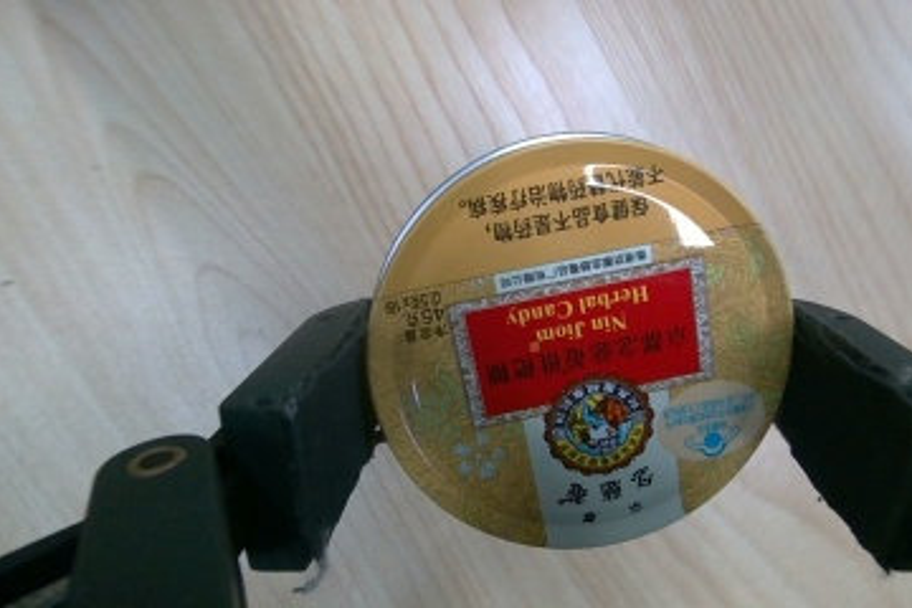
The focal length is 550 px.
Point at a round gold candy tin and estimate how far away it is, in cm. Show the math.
Position in the image: (581, 328)
Opposite edges: (368, 340), (789, 340)
Apparent size = 789 - 368 = 421 px
Physical size ≈ 6.7 cm
Distance = focal length · physical size / apparent size = 550 · 6.7 / 421 = 8.8 cm
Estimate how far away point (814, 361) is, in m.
0.09
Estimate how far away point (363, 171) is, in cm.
15.5
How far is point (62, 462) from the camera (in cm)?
15.7
